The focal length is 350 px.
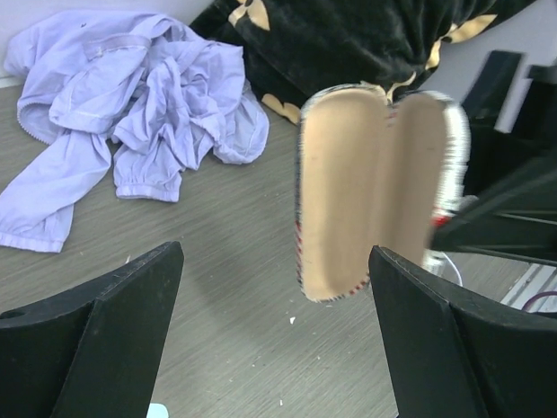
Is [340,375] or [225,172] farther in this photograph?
[225,172]

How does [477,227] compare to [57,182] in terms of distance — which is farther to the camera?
[57,182]

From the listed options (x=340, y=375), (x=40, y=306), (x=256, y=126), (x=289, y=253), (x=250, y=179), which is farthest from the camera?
(x=256, y=126)

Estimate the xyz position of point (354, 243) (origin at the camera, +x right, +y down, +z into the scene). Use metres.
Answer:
(0.053, 0.024, 0.247)

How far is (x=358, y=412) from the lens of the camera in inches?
18.65

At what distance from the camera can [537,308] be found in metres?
0.67

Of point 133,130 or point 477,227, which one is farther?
point 133,130

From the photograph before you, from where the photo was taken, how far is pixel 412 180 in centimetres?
19.4

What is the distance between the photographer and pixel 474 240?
0.617 ft

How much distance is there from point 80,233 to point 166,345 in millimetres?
185

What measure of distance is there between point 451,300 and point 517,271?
764 mm

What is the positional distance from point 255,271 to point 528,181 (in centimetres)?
39.2

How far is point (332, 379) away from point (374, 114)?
39.8 centimetres

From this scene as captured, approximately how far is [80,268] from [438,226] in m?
0.43

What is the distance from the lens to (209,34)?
2.126ft

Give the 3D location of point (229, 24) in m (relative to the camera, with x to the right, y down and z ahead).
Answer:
(-0.087, -0.328, 0.624)

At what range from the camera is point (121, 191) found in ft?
1.60

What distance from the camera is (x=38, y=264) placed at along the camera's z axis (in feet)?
1.40

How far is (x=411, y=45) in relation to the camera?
57.1 cm

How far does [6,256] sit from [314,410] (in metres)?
0.43

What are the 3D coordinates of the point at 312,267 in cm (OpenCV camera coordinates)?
(2.4, 4.2, 25.4)

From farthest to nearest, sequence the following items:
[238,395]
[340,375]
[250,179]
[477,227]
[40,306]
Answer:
[250,179], [340,375], [238,395], [477,227], [40,306]

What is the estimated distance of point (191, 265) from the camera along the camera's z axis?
48.9 cm
